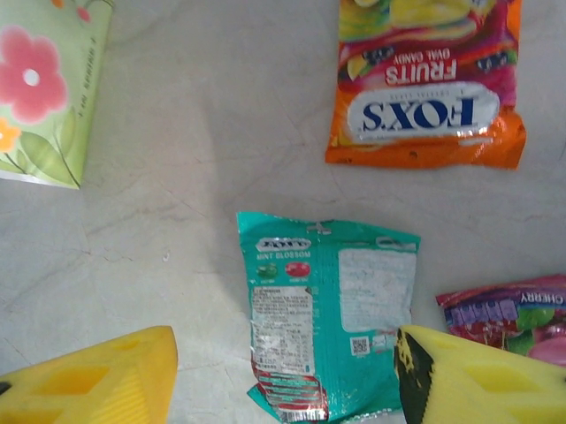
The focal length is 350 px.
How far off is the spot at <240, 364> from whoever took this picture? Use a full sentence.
The spot at <240, 364> lies at roughly 0.289 meters from the camera.
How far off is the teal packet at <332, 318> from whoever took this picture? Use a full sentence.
The teal packet at <332, 318> lies at roughly 0.231 meters from the camera.
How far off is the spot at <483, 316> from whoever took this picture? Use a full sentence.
The spot at <483, 316> lies at roughly 0.227 meters from the camera.
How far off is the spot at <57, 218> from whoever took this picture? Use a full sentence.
The spot at <57, 218> lies at roughly 0.357 meters from the camera.
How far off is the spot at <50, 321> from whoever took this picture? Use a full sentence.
The spot at <50, 321> lies at roughly 0.350 meters from the camera.
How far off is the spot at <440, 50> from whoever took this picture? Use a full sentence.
The spot at <440, 50> lies at roughly 0.229 meters from the camera.
